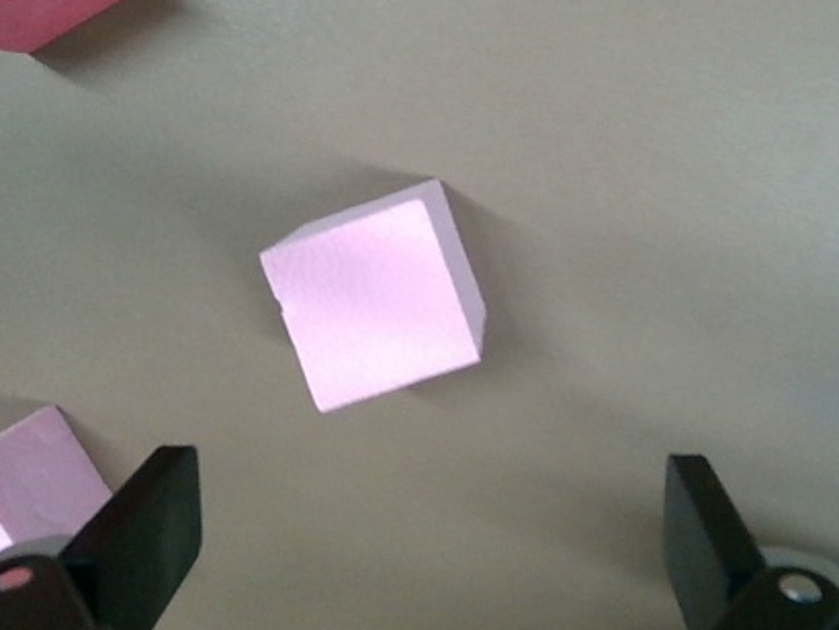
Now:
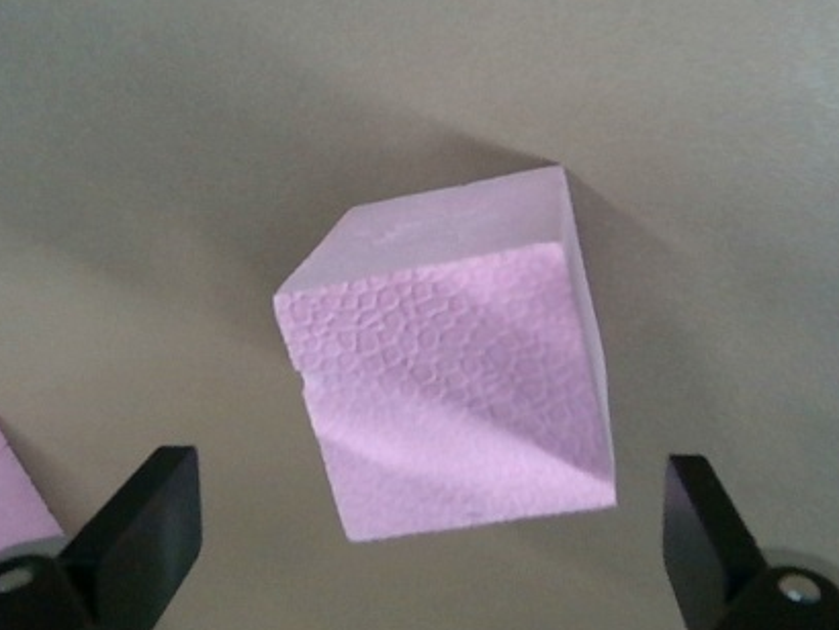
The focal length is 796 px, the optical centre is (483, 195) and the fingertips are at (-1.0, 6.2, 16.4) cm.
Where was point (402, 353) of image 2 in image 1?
[340, 280]
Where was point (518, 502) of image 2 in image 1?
[420, 365]
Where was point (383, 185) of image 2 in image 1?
[325, 206]
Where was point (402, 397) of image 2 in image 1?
[342, 306]
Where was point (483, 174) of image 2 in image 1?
[389, 191]
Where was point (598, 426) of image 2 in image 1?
[462, 312]
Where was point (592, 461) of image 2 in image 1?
[460, 333]
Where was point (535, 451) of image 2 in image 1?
[425, 330]
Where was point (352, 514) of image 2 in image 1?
[320, 390]
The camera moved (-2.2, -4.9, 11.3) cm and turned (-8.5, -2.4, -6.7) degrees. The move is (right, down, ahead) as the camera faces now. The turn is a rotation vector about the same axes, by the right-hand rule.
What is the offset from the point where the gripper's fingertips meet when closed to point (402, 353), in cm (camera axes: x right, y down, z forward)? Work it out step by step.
Match in image 1: (340, 280)
Lens distortion: small
With the camera's turn undone = (340, 280) rotated by (8.5, 2.4, 6.7) degrees = (373, 147)
Disparity in y = 147 - 353 = -206 px
Pixels from centre = 147 - 195 = -48 px
Depth = (focal length * move down - pixels from centre * move ahead) / disparity = (796 * (-4.9) - (-48) * 11.3) / (-206) = (-3900.4 - (-542.4)) / (-206) = -3358 / (-206) = 16.3 cm
Right of the camera = (x - centre x) * depth / focal length = (402 - 483) * 16.3 / 796 = -1.7 cm
Down from the camera = (y - centre y) * depth / focal length = (353 - 195) * 16.3 / 796 = 3.2 cm
Offset = (right, down, depth) - fingertips = (-1.7, 3.2, 16.3) - (-1.0, 6.2, 16.4) = (-0.7, -3.0, -0.1) cm
Is that point where the fingertips would close? no
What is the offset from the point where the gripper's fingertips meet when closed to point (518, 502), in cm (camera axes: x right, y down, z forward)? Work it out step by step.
Match in image 1: (420, 365)
Lens distortion: small
With the camera's turn undone = (420, 365) rotated by (8.5, 2.4, 6.7) degrees = (442, 238)
Disparity in y = 238 - 502 = -264 px
Pixels from centre = 238 - 195 = 43 px
Depth = (focal length * move down - pixels from centre * move ahead) / disparity = (796 * (-4.9) - 43 * 11.3) / (-264) = (-3900.4 - 485.9) / (-264) = -4386.3 / (-264) = 16.6 cm
Right of the camera = (x - centre x) * depth / focal length = (518 - 483) * 16.6 / 796 = 0.7 cm
Down from the camera = (y - centre y) * depth / focal length = (502 - 195) * 16.6 / 796 = 6.4 cm
Offset = (right, down, depth) - fingertips = (0.7, 6.4, 16.6) - (-1.0, 6.2, 16.4) = (1.7, 0.2, 0.2) cm
Is that point where the fingertips would close? yes
